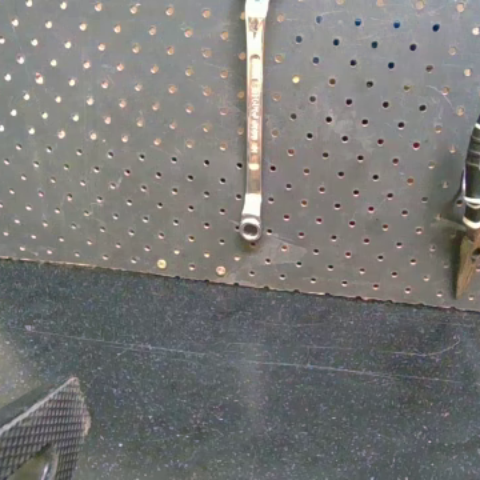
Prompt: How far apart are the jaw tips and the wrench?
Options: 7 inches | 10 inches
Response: 10 inches

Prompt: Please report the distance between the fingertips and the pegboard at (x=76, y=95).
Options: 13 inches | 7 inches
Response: 13 inches

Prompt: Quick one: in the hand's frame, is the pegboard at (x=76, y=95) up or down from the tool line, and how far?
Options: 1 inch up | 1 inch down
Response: 1 inch up

